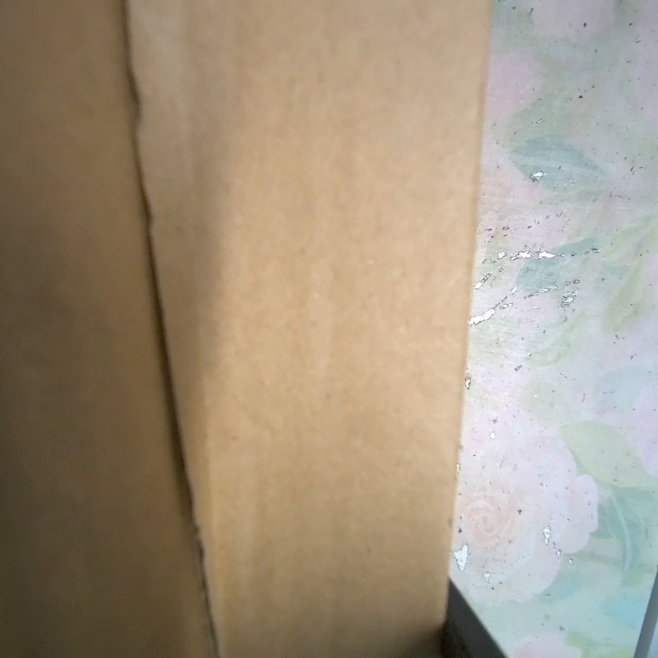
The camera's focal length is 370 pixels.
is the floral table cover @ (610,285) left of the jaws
No.
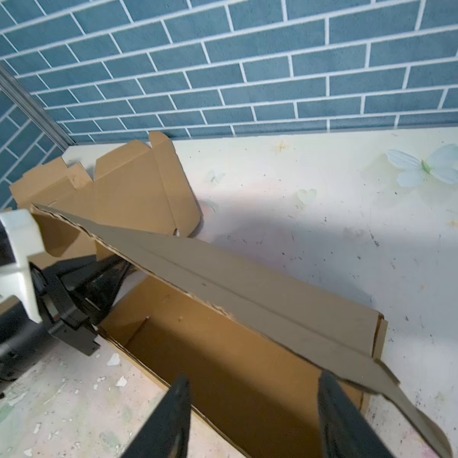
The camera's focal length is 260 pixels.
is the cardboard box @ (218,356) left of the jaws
Yes.
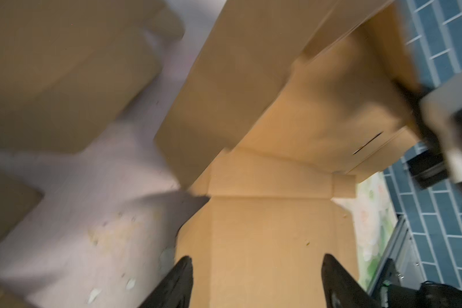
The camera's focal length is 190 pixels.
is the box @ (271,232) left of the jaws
No.
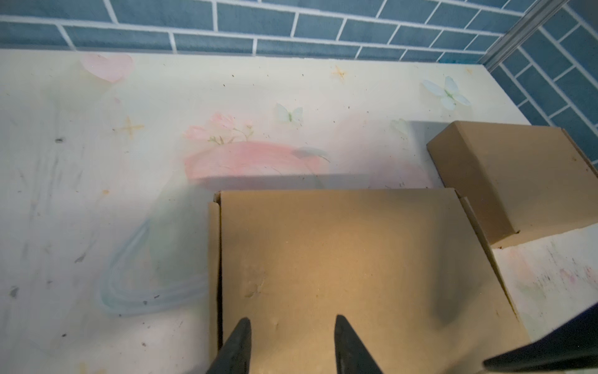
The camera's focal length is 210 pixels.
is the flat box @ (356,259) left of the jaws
No.
